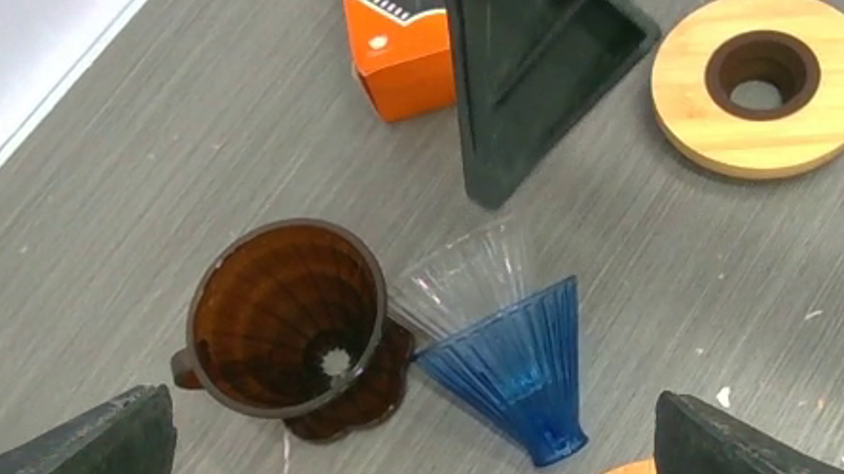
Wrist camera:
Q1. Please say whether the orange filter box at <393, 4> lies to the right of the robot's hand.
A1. No.

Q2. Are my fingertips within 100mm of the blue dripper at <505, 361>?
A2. No.

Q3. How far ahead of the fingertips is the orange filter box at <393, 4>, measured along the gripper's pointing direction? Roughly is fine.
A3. 381mm.

